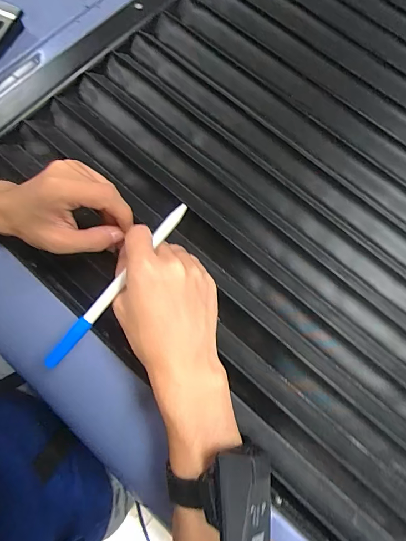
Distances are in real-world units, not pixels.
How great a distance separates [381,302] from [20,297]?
0.377 metres

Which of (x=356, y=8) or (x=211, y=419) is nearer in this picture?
(x=211, y=419)

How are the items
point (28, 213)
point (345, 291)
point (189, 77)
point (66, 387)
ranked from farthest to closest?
point (189, 77) → point (345, 291) → point (66, 387) → point (28, 213)

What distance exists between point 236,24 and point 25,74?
0.269 meters

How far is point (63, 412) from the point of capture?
0.345 m

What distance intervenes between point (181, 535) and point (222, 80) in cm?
46.2

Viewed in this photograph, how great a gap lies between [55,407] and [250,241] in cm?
26.2

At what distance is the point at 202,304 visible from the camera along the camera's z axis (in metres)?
0.277

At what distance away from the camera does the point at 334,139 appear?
415 mm

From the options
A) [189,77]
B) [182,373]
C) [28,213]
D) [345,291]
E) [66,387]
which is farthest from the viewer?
[189,77]

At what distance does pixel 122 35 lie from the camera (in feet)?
1.480

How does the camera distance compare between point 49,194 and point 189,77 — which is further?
point 189,77

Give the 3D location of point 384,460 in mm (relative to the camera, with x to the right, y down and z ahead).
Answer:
(168, 176, 329)

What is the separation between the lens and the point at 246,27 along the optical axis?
0.449 metres

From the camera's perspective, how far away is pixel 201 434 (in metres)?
0.257

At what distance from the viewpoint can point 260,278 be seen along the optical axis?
0.379 metres

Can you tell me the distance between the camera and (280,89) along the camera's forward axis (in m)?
0.433

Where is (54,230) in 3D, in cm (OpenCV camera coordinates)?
(-12.6, -3.4, 30.2)

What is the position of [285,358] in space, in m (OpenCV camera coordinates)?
(0.082, 0.087, 0.353)

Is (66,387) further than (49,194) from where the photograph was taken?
Yes

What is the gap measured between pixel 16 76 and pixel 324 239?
0.412 m

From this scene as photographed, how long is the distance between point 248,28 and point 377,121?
199mm

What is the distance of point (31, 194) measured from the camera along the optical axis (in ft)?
0.973
